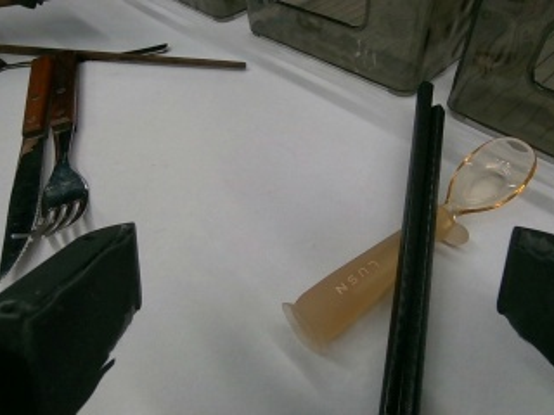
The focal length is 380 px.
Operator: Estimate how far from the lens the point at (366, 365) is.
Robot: ~0.128 m
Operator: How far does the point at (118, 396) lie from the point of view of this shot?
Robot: ~0.129 m
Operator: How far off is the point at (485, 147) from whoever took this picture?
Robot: ~0.176 m
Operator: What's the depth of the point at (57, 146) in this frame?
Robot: ~0.219 m
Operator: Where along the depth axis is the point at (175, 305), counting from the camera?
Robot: ~0.150 m
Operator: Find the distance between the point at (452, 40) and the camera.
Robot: ~0.218 m
